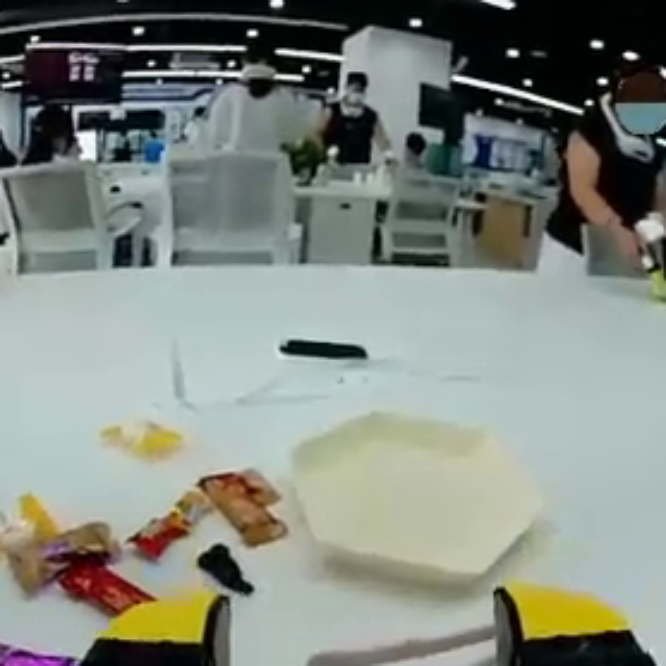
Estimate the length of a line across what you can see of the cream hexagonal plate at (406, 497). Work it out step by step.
Physical span ~ 20.5 cm
Edges: (296, 477), (535, 519)
Apparent span = sqrt((535 - 296)**2 + (519 - 477)**2) = 243 px
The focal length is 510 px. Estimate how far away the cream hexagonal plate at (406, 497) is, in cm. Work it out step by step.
Distance = focal length * physical span / apparent span = 510 * 20.5 / 243 = 43.0 cm
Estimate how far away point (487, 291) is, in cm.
111.6
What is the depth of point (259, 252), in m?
1.870
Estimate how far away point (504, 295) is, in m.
1.097
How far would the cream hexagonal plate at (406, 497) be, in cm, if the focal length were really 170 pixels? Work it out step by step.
Distance = focal length * physical span / apparent span = 170 * 20.5 / 243 = 14.3 cm
